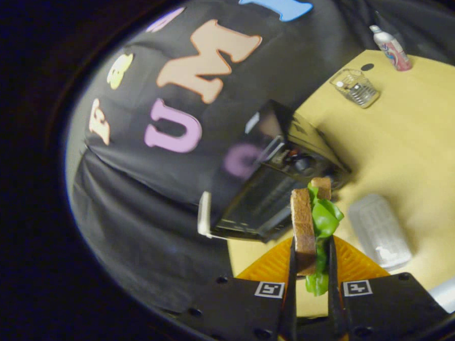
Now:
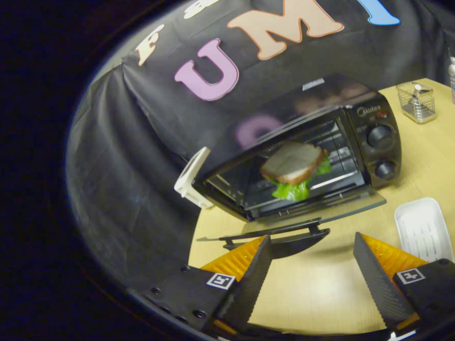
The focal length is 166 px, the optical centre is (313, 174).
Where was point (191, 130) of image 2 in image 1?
[187, 180]
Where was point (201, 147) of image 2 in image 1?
[202, 191]
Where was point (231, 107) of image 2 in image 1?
[209, 149]
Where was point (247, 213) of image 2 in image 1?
[256, 236]
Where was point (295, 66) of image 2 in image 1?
[241, 94]
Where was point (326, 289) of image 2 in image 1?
hidden
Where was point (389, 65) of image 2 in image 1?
[324, 53]
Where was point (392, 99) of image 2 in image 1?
[337, 89]
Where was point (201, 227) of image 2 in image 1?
[234, 254]
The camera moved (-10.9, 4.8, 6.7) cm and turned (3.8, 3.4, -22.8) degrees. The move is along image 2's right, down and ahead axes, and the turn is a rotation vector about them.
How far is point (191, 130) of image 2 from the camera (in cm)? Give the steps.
Match in image 1: (187, 180)
Lens distortion: too large to triangulate
Depth ≈ 68.6 cm
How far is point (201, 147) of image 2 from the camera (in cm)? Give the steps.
Match in image 1: (202, 191)
Lens distortion: too large to triangulate
Depth ≈ 77.2 cm
